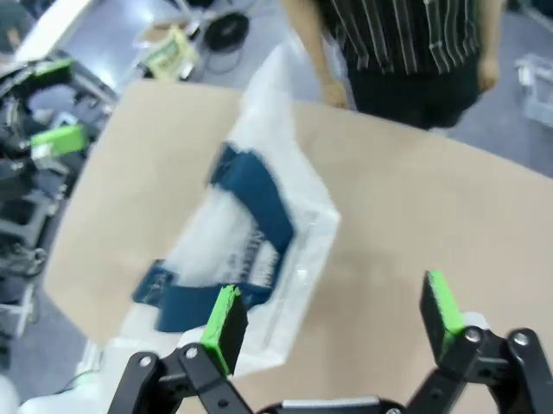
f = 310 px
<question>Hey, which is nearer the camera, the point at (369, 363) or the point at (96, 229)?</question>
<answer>point at (369, 363)</answer>
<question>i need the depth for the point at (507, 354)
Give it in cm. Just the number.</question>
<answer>7.8</answer>
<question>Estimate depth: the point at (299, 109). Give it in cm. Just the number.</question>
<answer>54.3</answer>
